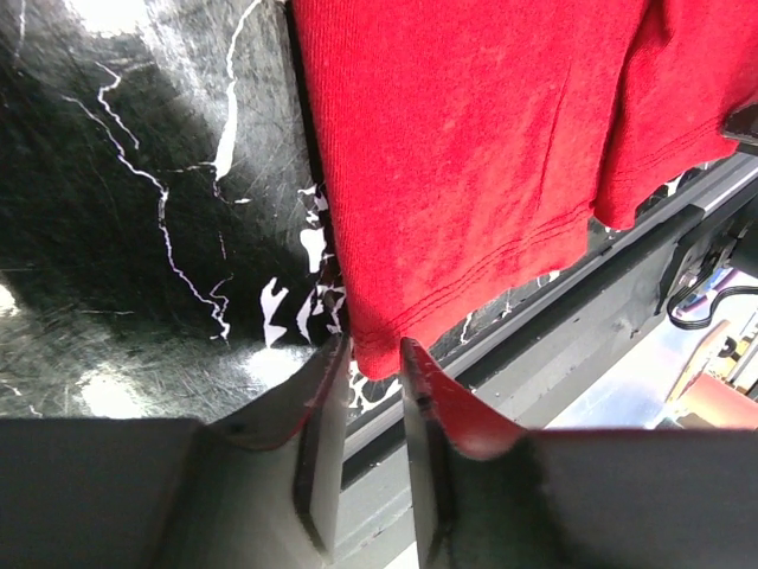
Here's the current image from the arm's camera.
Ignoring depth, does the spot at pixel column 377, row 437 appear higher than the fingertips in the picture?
No.

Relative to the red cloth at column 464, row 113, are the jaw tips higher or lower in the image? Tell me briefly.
In the image, the jaw tips appear lower than the red cloth at column 464, row 113.

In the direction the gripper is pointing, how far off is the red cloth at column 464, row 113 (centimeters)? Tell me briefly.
About 3.6 cm.

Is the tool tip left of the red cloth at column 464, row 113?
Yes

